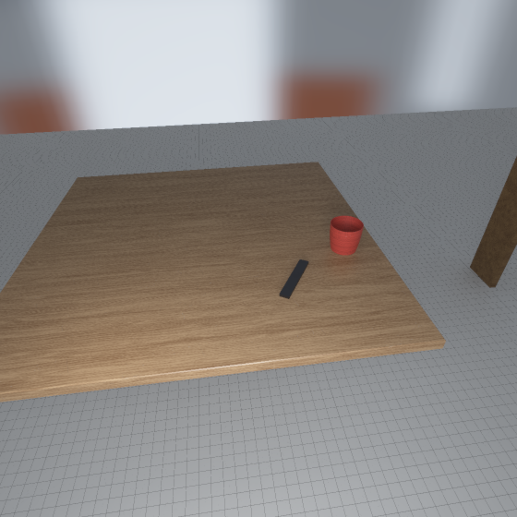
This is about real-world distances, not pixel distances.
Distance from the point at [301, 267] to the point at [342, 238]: 14.9 centimetres
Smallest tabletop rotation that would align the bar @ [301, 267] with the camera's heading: 25 degrees
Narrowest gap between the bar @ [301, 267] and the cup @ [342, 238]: 9.8 centimetres
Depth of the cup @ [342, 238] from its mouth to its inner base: 8.5 centimetres
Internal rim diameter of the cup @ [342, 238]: 9.3 centimetres
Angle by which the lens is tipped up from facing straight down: 54 degrees
